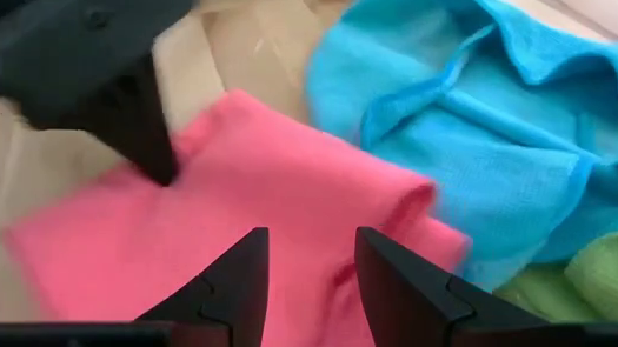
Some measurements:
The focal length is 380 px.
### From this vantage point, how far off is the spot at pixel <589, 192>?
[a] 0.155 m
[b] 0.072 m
[a] 0.155 m

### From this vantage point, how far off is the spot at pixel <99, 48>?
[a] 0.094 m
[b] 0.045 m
[a] 0.094 m

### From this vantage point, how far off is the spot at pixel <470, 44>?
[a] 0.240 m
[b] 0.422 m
[a] 0.240 m

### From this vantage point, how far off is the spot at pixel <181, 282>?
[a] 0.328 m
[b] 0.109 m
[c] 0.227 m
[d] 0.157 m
[d] 0.157 m

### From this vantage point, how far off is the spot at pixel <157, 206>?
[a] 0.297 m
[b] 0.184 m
[b] 0.184 m

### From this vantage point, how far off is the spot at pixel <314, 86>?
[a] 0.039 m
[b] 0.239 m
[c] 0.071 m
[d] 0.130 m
[b] 0.239 m

